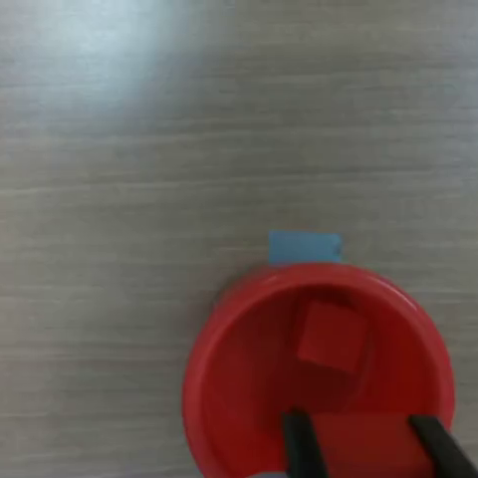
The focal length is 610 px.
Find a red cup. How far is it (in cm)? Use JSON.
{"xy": [260, 363], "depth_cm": 27.9}
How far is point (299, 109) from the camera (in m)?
0.276
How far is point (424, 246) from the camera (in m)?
0.286
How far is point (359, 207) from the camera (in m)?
0.282
